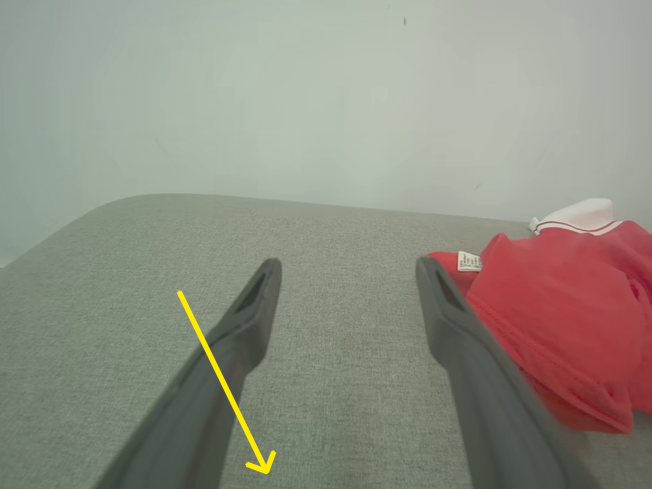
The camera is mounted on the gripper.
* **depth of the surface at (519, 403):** 0.057 metres.
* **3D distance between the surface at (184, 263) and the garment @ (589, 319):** 0.321 metres.
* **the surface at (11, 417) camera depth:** 0.183 metres.
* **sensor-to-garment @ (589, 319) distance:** 0.189 metres.
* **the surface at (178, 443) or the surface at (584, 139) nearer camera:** The surface at (178, 443).
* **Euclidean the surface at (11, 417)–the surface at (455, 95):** 0.640 metres.
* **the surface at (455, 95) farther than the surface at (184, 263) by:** 0.231 metres.
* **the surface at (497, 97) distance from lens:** 0.540 metres.
